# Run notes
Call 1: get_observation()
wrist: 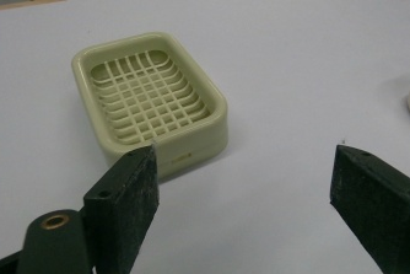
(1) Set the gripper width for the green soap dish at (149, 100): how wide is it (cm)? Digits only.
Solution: 8.3
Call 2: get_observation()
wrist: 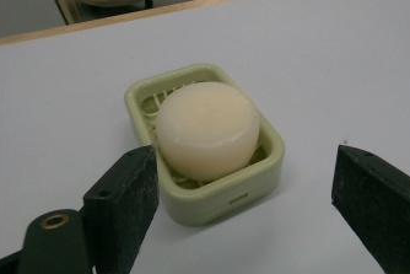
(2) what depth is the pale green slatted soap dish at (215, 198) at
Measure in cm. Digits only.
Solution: 15.8
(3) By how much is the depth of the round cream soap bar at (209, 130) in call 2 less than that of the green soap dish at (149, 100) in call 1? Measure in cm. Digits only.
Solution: 4.0
